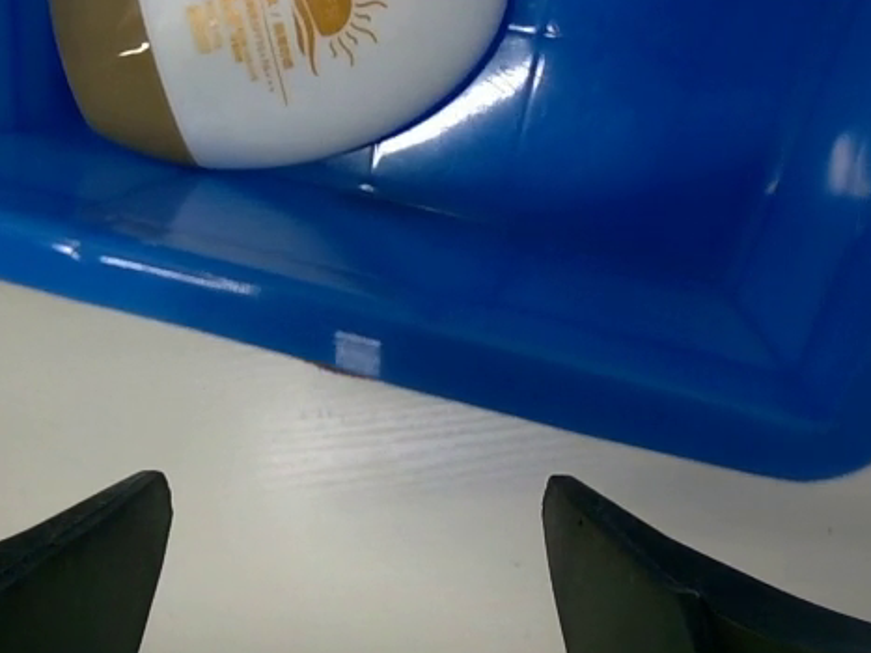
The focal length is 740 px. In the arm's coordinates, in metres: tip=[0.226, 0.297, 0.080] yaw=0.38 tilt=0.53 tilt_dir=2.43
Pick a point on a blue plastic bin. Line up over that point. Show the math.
Blue plastic bin: pixel (608, 202)
Going straight down, the gripper lands at: (423, 382)
Error right in the picture ≈ 0.044 m
Error up in the picture ≈ 0.051 m
Picture right, in the arm's axes = (cos(yaw), sin(yaw)) = (cos(0.38), sin(0.38)) = (0.929, 0.371)
Picture up, in the arm's axes = (-sin(yaw), cos(yaw)) = (-0.371, 0.929)
Move = error right × picture right + error up × picture up = 0.044 × (0.929, 0.371) + 0.051 × (-0.371, 0.929) = (0.022, 0.064) m
Goal = tip + move = (0.226, 0.297) + (0.022, 0.064) = (0.248, 0.361) m
Length of the move = √(0.022² + 0.064²) = 0.068 m
Lined up before the move (within 0.02 m)? 0.068 ≥ 0.02, so no
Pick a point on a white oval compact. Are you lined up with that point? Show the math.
White oval compact: pixel (275, 53)
Going straight down, the gripper lands at: (423, 382)
Error right in the picture ≈ -0.029 m
Error up in the picture ≈ 0.084 m
Picture right, in the arm's axes = (cos(yaw), sin(yaw)) = (cos(0.38), sin(0.38)) = (0.929, 0.371)
Picture up, in the arm's axes = (-sin(yaw), cos(yaw)) = (-0.371, 0.929)
Move = error right × picture right + error up × picture up = -0.029 × (0.929, 0.371) + 0.084 × (-0.371, 0.929) = (-0.058, 0.067) m
Goal = tip + move = (0.226, 0.297) + (-0.058, 0.067) = (0.168, 0.364) m
Length of the move = √((-0.058)² + 0.067²) = 0.089 m
Lined up (within 0.02 m)? 0.089 ≥ 0.02, so no
